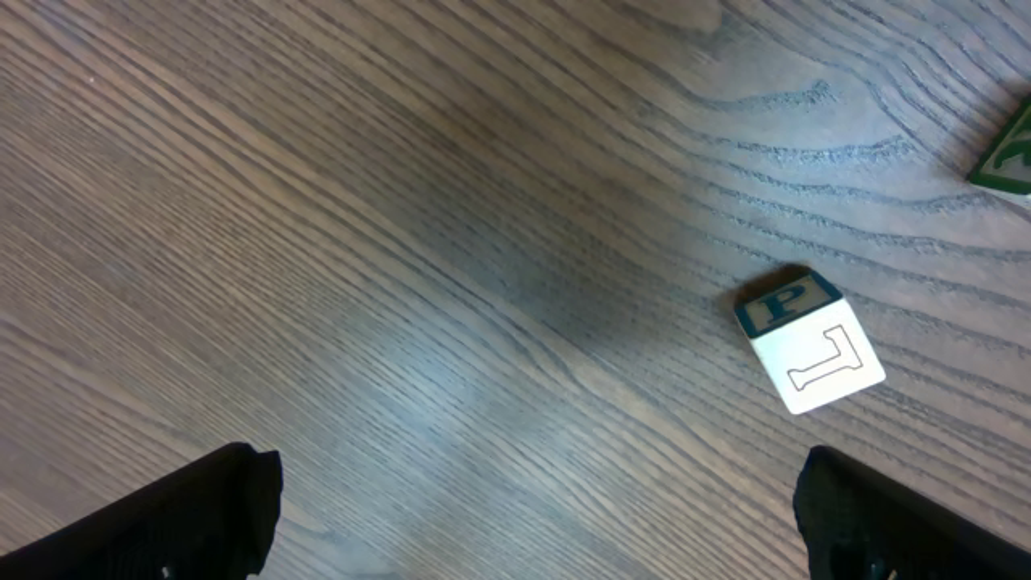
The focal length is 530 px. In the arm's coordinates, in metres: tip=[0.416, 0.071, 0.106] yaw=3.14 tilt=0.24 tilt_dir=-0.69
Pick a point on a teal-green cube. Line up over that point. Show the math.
Teal-green cube: pixel (1001, 174)
Where the gripper would land: (568, 293)
Offset right in the image ≈ 0.122 m
Offset up in the image ≈ 0.049 m
Image right, in the arm's axes = (cos(yaw), sin(yaw)) = (cos(3.14), sin(3.14)) = (-1.000, 0.002)
Image up, in the arm's axes = (-sin(yaw), cos(yaw)) = (-0.002, -1.000)
Move = offset right × image right + offset up × image up = 0.122 × (-1.000, 0.002) + 0.049 × (-0.002, -1.000) = (-0.122, -0.049) m
Target = tip + move = (0.416, 0.071) + (-0.122, -0.049) = (0.294, 0.022) m
Length of the move = √((-0.122)² + (-0.049)²) = 0.131 m
Lined up before the move (within 0.02 m)? 0.131 ≥ 0.02, so no
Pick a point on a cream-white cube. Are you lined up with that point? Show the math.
Cream-white cube: pixel (799, 324)
Where the gripper would land: (568, 293)
Offset right in the image ≈ 0.072 m
Offset up in the image ≈ 0.005 m (measured parallel to the ground, though from here the point appears below the landing spot)
Image right, in the arm's axes = (cos(yaw), sin(yaw)) = (cos(3.14), sin(3.14)) = (-1.000, 0.002)
Image up, in the arm's axes = (-sin(yaw), cos(yaw)) = (-0.002, -1.000)
Move = offset right × image right + offset up × image up = 0.072 × (-1.000, 0.002) + 0.005 × (-0.002, -1.000) = (-0.072, -0.005) m
Target = tip + move = (0.416, 0.071) + (-0.072, -0.005) = (0.344, 0.066) m
Length of the move = √((-0.072)² + (-0.005)²) = 0.072 m
Lined up (within 0.02 m)? 0.072 ≥ 0.02, so no
